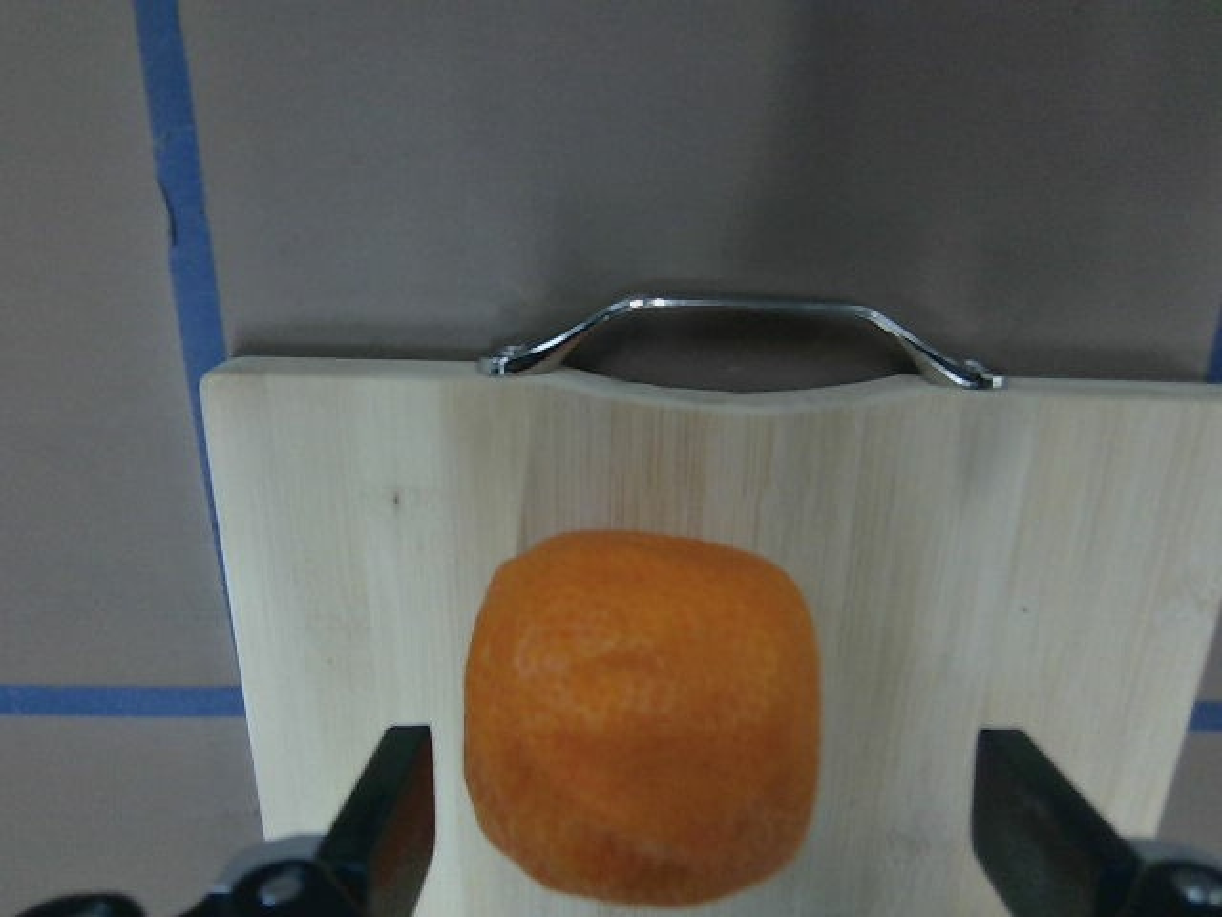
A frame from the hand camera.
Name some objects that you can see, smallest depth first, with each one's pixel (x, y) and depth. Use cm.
orange fruit: [642, 711]; 15.1 cm
wooden cutting board: [1043, 558]; 21.4 cm

